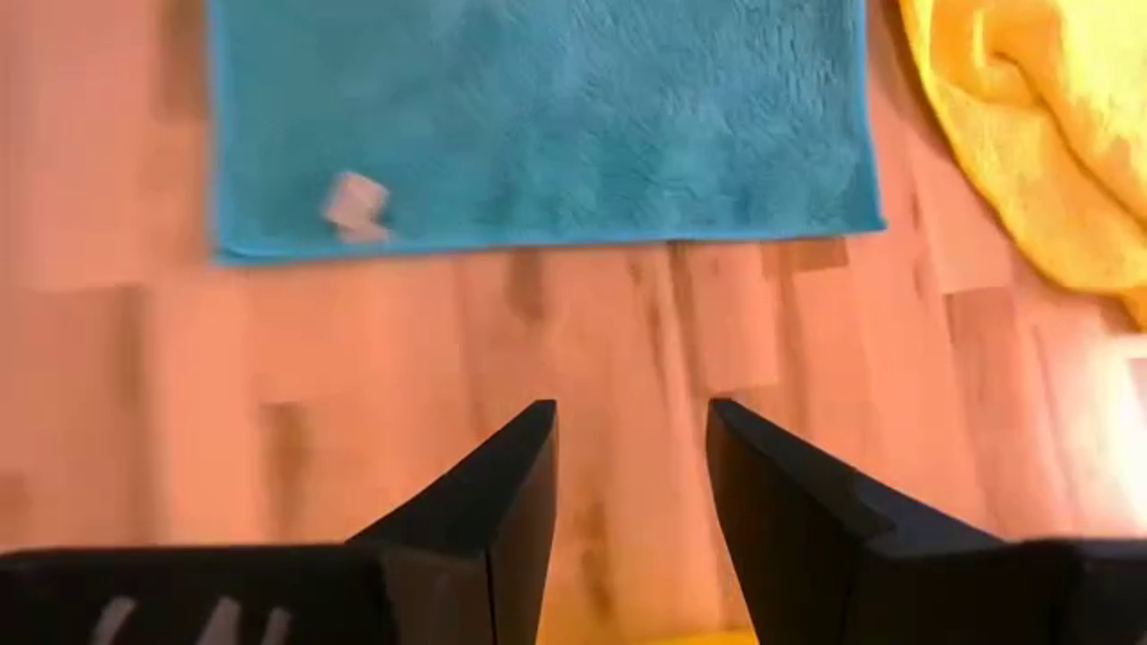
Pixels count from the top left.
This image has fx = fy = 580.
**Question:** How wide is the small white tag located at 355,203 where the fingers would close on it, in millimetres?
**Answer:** 24 millimetres

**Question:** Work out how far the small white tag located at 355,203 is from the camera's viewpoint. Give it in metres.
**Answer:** 0.249 metres

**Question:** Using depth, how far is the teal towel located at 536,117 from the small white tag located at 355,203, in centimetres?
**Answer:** 8.9 centimetres

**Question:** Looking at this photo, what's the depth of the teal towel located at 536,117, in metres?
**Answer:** 0.262 metres

